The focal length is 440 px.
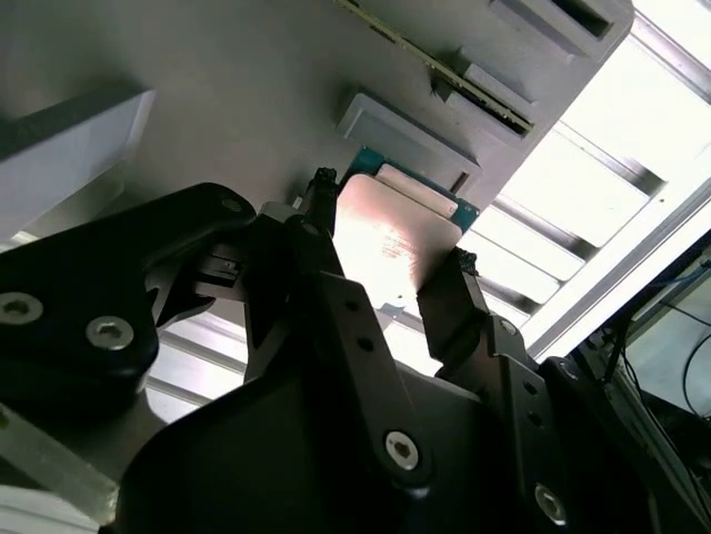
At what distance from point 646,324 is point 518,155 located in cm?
118.5

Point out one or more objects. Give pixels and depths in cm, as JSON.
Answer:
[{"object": "cpu", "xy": [392, 239], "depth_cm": 14.3}]

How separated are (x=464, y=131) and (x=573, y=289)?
108 millimetres

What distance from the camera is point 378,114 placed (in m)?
0.162

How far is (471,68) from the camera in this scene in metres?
0.142

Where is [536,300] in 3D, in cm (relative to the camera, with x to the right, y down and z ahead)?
(9.6, 1.9, 23.0)

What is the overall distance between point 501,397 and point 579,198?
145 millimetres

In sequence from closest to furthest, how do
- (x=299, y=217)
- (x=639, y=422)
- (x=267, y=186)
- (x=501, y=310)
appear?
1. (x=299, y=217)
2. (x=267, y=186)
3. (x=501, y=310)
4. (x=639, y=422)

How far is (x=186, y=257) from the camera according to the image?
0.095 metres

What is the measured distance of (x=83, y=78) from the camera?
16.7cm

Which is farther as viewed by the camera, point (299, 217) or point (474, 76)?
point (474, 76)

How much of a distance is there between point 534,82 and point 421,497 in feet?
0.517

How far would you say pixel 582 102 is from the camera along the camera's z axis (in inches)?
6.91

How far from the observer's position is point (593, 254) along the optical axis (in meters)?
0.215

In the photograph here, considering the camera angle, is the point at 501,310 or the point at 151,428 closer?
the point at 151,428

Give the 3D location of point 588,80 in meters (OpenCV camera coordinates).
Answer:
(0.088, -0.069, 0.164)

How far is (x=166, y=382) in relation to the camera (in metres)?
0.268

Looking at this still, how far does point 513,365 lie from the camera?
0.097m
